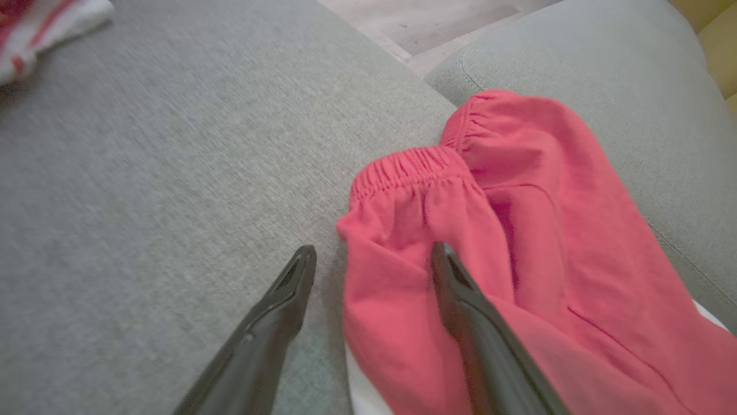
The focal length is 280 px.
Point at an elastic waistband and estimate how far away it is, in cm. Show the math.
Pixel: (413, 166)
Opposite edges: (353, 183), (462, 160)
Span in the image = √((462 - 353)² + (183 - 160)²) = 111 px
True span ≈ 4.7 cm
Distance from the camera = focal length · true span / span in the image = 280 · 4.7 / 111 = 11.9 cm
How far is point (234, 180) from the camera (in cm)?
11.9
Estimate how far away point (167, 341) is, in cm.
8.6
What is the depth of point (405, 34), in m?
1.057
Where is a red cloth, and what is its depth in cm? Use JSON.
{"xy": [513, 193], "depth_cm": 12.0}
